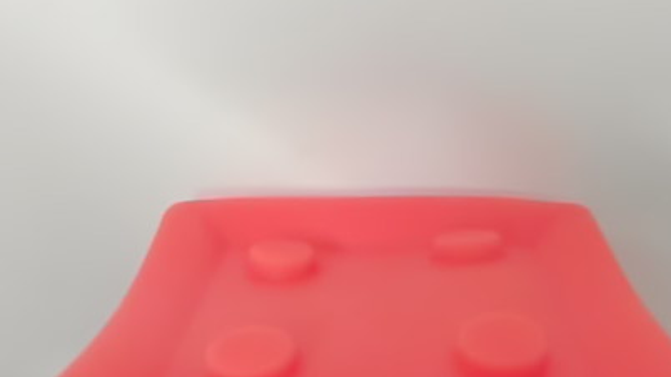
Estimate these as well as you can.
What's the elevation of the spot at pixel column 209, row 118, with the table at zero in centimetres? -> 0.0 cm
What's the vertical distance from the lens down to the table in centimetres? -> 10.5 cm
